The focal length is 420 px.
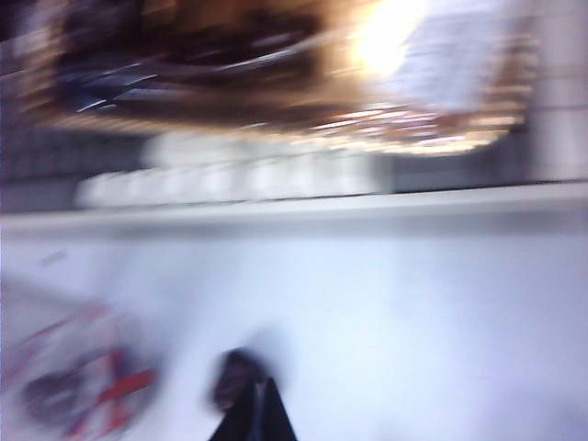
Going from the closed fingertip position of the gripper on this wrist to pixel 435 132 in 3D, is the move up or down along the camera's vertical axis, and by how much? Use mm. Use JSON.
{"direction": "up", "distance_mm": 67}

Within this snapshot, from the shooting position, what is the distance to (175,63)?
0.19m

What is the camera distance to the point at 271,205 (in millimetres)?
196

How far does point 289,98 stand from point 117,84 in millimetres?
92

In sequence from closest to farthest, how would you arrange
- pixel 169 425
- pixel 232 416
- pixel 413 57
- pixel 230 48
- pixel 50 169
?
1. pixel 232 416
2. pixel 413 57
3. pixel 230 48
4. pixel 169 425
5. pixel 50 169

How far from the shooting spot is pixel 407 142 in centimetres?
14.6

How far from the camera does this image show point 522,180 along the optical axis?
0.16 metres

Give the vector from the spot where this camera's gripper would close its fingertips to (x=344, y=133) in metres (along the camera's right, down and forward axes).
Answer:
(0.026, -0.069, 0.061)

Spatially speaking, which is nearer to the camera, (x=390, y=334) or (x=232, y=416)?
(x=232, y=416)

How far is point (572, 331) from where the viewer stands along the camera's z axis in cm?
16.3

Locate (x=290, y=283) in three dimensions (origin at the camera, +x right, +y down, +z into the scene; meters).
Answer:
(-0.004, 0.033, 0.211)

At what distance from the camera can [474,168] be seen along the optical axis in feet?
0.54

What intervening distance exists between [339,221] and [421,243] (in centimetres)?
4.2

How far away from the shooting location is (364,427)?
17.6cm

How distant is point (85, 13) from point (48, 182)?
9.6 centimetres

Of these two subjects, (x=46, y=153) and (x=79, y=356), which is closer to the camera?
(x=79, y=356)

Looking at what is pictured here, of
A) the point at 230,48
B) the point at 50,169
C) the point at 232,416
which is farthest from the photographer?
the point at 50,169

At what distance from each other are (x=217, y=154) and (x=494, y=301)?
14.1cm

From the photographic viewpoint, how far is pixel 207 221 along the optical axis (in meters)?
0.22

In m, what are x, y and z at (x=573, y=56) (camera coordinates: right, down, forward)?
(0.105, -0.062, 0.160)

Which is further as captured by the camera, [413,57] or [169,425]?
[169,425]

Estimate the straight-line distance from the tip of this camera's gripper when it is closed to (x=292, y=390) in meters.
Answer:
0.10

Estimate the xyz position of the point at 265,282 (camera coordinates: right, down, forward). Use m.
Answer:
(-0.018, 0.033, 0.217)

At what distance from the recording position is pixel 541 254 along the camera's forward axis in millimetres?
176

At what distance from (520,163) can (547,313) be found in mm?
61

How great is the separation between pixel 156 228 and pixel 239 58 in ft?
0.40

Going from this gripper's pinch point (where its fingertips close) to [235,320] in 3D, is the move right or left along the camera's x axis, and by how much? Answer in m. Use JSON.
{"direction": "left", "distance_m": 0.024}
